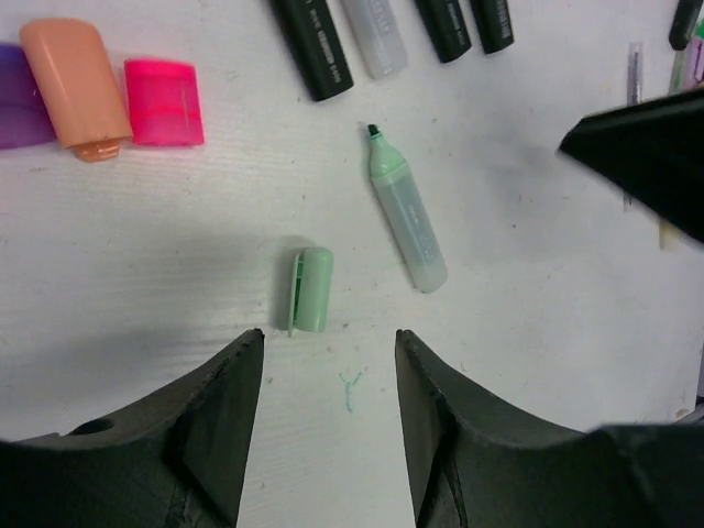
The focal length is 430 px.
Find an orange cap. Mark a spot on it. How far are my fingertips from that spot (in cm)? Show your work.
Where the fingertips would meet: at (335, 338), depth ≈ 14.8 cm
Orange cap: at (64, 50), depth ≈ 13.9 cm
Forward = object depth - fingertip depth = 13.9 - 14.8 = -0.9 cm
Right of the fingertips ≈ -8.9 cm
Down from the fingertips ≈ -9.6 cm
Distance = √(forward² + right² + down²) = √((-0.9)² + (-8.9)² + (-9.6)²) = 13.1 cm
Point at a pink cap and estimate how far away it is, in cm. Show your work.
Position in the image: (162, 88)
Edge pixels: (159, 60), (168, 145)
Span in pixels = √((168 - 159)² + (145 - 60)²) = 85 px
Physical span ≈ 3.1 cm
Distance from the camera = focal length × physical span / span in pixels = 430 × 3.1 / 85 = 15.7 cm
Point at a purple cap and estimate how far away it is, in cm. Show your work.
Position in the image: (25, 125)
Edge pixels: (27, 61), (27, 145)
Span in pixels = 145 - 61 = 84 px
Physical span ≈ 2.7 cm
Distance from the camera = focal length × physical span / span in pixels = 430 × 2.7 / 84 = 13.8 cm
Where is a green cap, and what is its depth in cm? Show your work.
Position in the image: (306, 316)
Edge pixels: (307, 331), (314, 247)
Span in pixels = √((314 - 307)² + (331 - 247)²) = 84 px
Physical span ≈ 3.9 cm
Distance from the camera = focal length × physical span / span in pixels = 430 × 3.9 / 84 = 20.0 cm
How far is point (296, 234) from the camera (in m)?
0.21
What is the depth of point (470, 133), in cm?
27.9
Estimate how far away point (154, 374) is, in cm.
18.3
